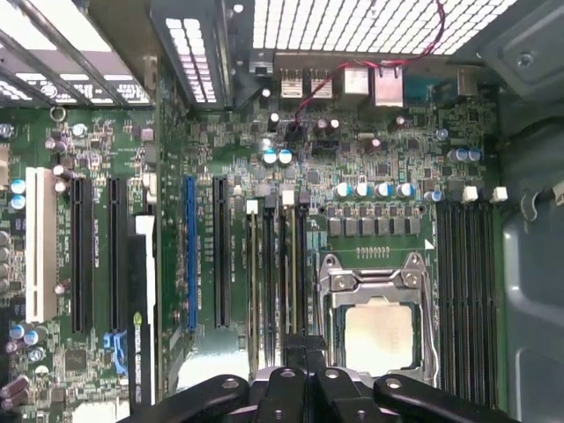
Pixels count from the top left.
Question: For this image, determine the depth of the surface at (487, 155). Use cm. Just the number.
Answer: 23.5

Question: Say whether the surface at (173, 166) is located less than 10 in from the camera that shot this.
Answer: yep

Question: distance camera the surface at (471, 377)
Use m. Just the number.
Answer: 0.225

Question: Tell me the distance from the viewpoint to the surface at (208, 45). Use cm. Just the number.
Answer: 14.0

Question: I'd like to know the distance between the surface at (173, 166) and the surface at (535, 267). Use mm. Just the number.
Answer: 221

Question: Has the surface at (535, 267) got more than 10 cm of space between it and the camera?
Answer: yep

